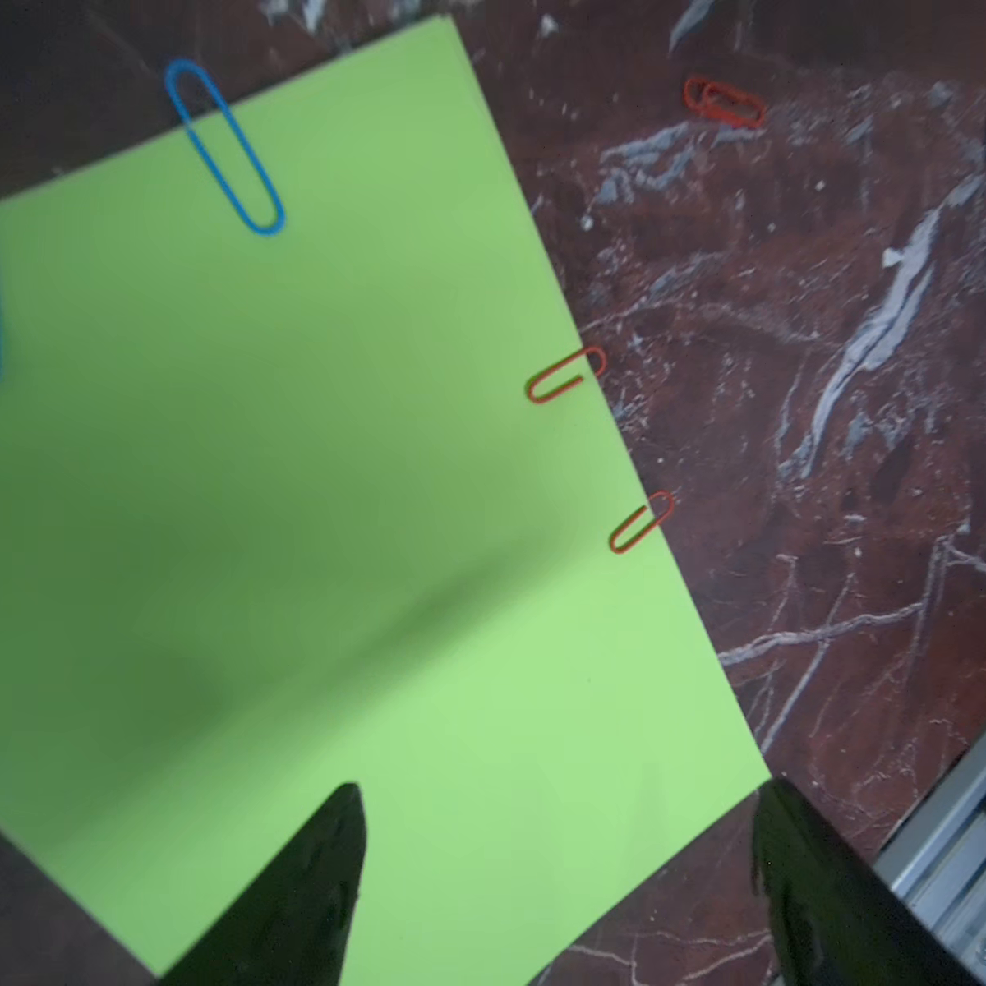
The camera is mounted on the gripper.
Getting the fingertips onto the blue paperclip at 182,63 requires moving 7.2 centimetres left, 10.8 centimetres up and 6.5 centimetres forward.
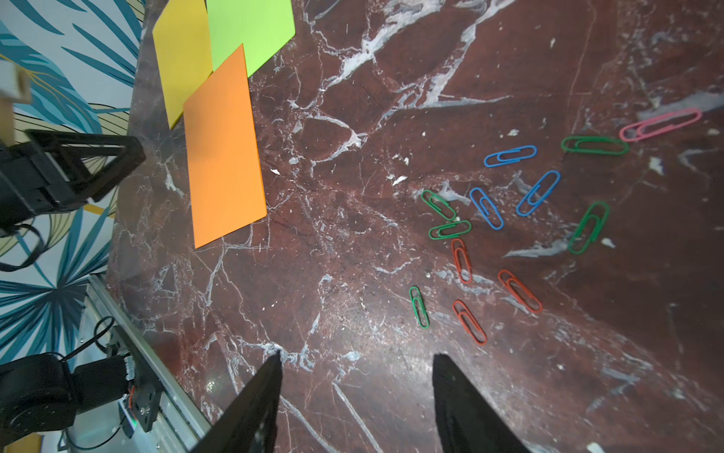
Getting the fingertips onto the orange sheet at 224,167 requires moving 17.0 centimetres left, 0.2 centimetres up and 25.6 centimetres forward.
